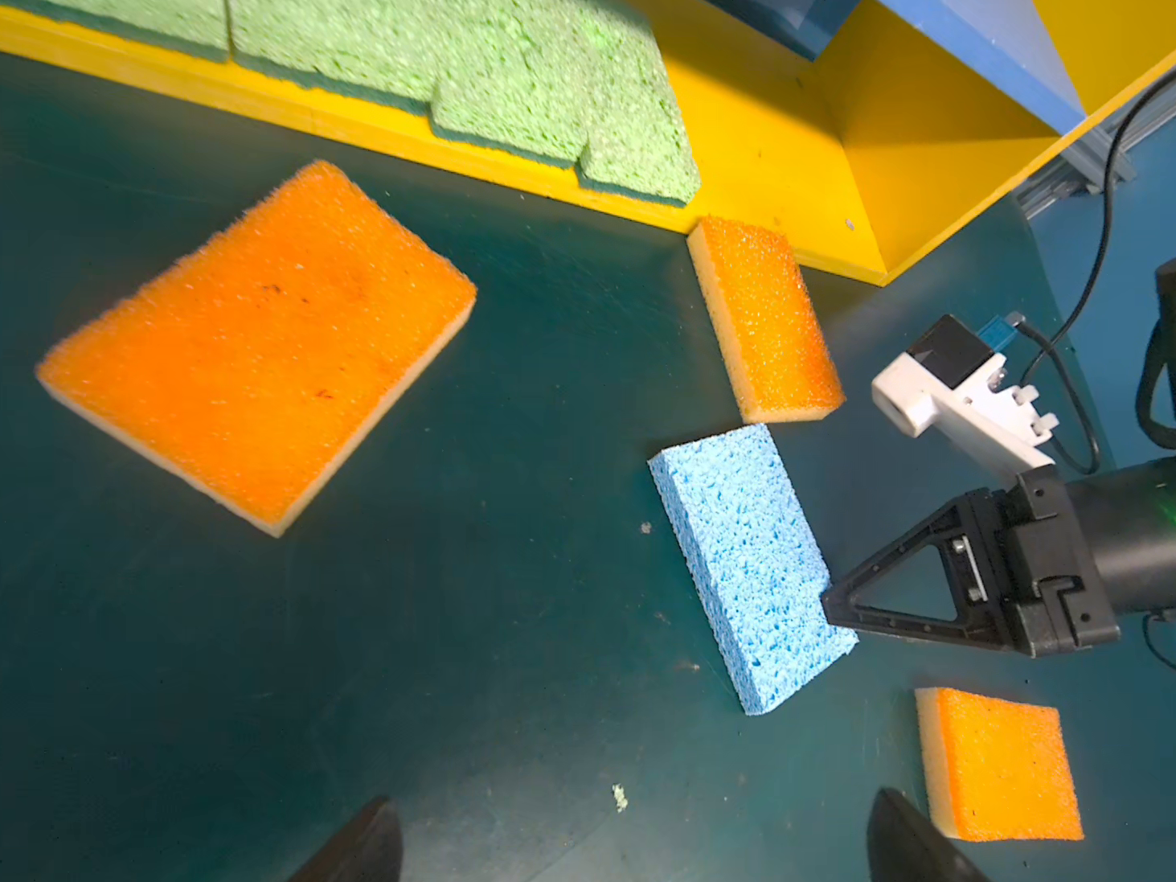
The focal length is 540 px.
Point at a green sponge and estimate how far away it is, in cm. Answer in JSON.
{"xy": [535, 71], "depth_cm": 25.0}
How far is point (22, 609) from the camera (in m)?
0.142
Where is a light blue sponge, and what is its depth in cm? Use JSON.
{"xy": [723, 483], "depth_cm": 26.0}
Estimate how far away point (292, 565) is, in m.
0.175
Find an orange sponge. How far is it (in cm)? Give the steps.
Position in the image: (246, 369)
Edge pixels: (151, 459), (373, 203)
Size in pixels = √((373 - 151)² + (459 - 203)²) = 339 px
Actual size ≈ 11.2 cm
Distance = focal length · actual size / size in pixels = 540 · 11.2 / 339 = 17.8 cm
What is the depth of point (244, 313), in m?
0.171
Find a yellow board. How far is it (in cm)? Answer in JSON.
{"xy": [857, 151], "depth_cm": 42.5}
